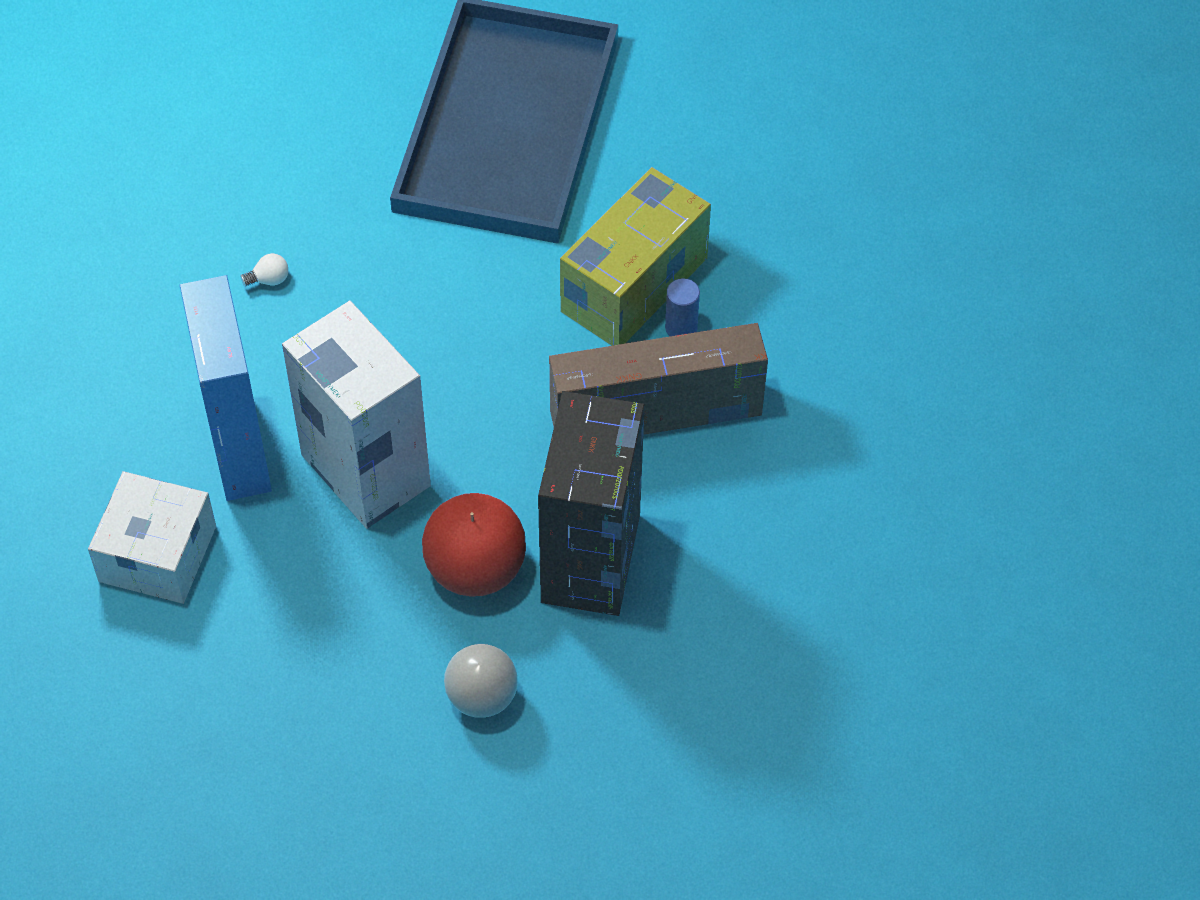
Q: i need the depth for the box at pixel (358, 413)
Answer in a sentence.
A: The estimated depth of the box at pixel (358, 413) from the camera is 1.93 metres.
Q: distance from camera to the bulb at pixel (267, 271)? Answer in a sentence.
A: The bulb at pixel (267, 271) lies at roughly 2.17 metres from the camera.
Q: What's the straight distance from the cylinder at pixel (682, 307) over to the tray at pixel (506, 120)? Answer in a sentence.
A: The distance of the cylinder at pixel (682, 307) from the tray at pixel (506, 120) is about 0.29 metres.
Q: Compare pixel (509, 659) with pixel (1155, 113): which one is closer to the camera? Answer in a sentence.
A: Of the two, pixel (509, 659) and pixel (1155, 113), the one nearest the camera is pixel (509, 659).
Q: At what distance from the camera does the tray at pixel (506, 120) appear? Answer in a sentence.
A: From the viewpoint of this photo, the tray at pixel (506, 120) is 2.28 metres away.
